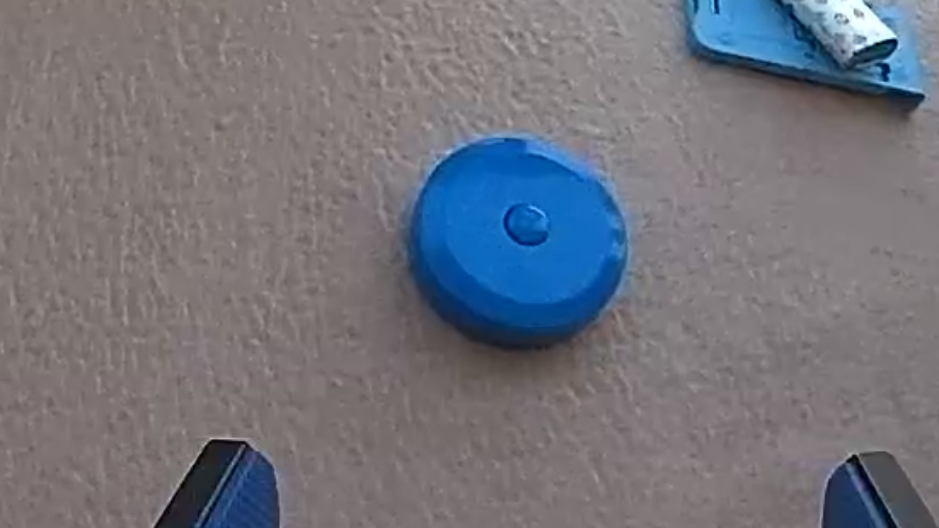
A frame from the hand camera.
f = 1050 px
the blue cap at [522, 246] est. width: 5 centimetres
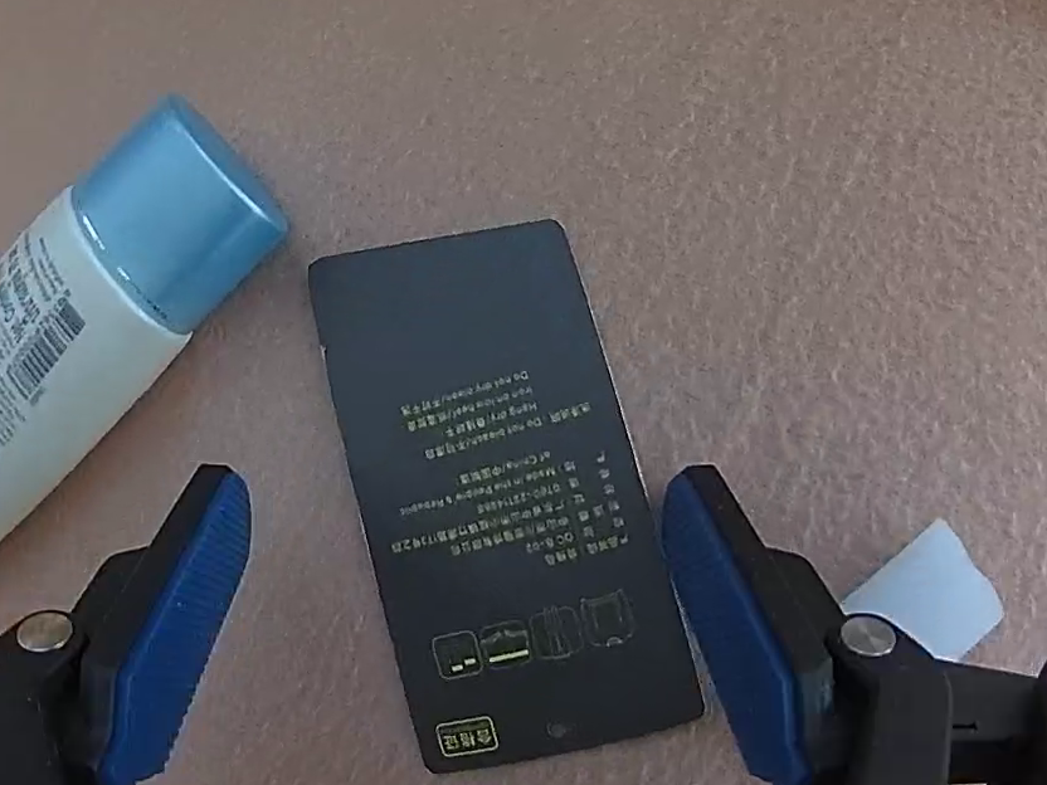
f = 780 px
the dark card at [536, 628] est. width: 5 centimetres
